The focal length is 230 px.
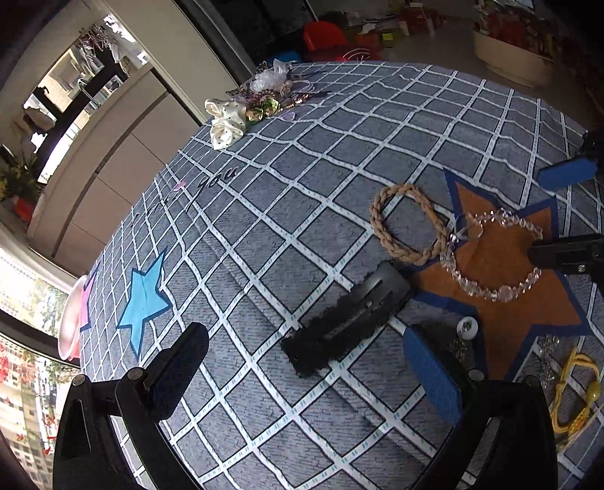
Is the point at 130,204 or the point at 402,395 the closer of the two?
the point at 402,395

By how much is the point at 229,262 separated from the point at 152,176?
120.9cm

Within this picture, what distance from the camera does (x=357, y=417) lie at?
9.9 centimetres

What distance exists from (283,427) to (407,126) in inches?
10.02

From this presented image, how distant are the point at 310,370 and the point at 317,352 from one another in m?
0.011

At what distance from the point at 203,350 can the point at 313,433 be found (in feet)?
0.249

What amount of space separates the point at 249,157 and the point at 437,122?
0.679ft

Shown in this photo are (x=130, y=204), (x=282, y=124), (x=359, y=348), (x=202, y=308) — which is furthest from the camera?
(x=130, y=204)

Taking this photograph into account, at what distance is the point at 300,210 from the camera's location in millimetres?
178

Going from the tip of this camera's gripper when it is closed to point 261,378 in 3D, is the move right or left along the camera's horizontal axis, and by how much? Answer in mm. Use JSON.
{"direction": "left", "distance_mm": 27}

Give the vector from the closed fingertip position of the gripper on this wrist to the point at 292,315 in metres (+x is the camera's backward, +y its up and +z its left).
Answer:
(-0.011, -0.001, 0.008)

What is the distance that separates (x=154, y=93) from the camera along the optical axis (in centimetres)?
76.2

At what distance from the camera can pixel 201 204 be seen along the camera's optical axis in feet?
0.799

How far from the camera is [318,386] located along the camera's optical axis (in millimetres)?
115

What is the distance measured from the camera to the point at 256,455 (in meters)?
0.104

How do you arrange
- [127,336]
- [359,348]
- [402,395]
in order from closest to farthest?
[402,395]
[359,348]
[127,336]

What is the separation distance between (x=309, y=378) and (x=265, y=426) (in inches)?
1.73

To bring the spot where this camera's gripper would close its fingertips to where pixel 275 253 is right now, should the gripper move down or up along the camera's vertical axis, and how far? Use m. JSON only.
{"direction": "up", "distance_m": 0.038}

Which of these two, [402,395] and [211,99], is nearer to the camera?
[402,395]

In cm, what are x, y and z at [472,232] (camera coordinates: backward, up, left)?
(-11.6, 1.6, -10.4)

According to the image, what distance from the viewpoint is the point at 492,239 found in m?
0.109

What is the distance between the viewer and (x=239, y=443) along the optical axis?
0.112 metres

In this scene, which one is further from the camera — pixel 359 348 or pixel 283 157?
pixel 283 157

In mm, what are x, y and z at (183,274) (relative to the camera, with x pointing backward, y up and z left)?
(-201, -16, 116)

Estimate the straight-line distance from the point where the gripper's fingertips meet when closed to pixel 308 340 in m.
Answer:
0.013

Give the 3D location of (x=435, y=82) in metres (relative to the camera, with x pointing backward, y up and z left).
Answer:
(-0.201, 0.226, -0.168)

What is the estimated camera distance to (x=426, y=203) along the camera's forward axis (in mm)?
133
